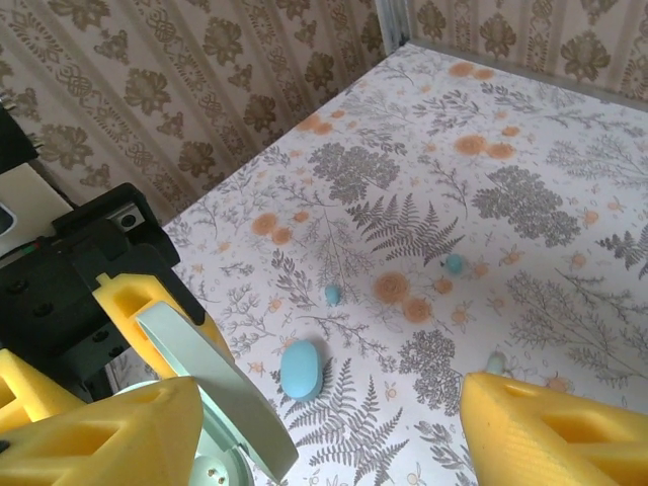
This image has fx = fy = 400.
The approach-axis offset between the TCP and the blue earbud is 0.32 meters.
